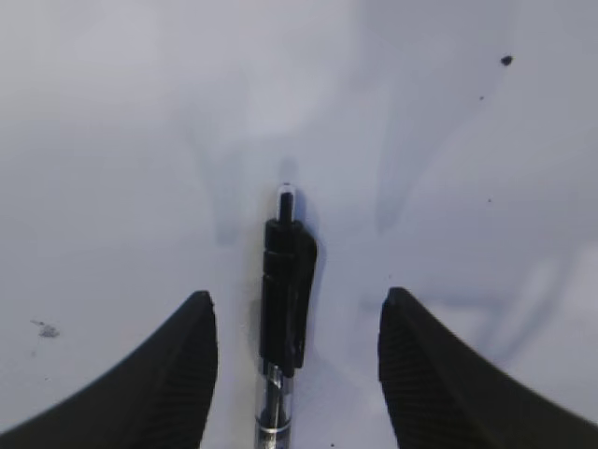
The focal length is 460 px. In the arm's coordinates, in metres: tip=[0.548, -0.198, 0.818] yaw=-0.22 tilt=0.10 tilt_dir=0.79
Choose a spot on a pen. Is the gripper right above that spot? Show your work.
Pen: at (290, 247)
Where the gripper would land: (293, 276)
Offset right in the image ≈ -0.001 m
Offset up in the image ≈ 0.009 m
Image right, in the arm's axes = (cos(yaw), sin(yaw)) = (cos(-0.22), sin(-0.22)) = (0.976, -0.218)
Image up, in the arm's axes = (-sin(yaw), cos(yaw)) = (0.218, 0.976)
Move = offset right · image right + offset up · image up = -0.001 · (0.976, -0.218) + 0.009 · (0.218, 0.976) = (0.001, 0.009) m
Target = tip + move = (0.548, -0.198) + (0.001, 0.009) = (0.549, -0.189) m
Distance to move = √(0.001² + 0.009²) = 0.009 m
Lined up (within 0.02 m)? 0.009 < 0.02, so yes
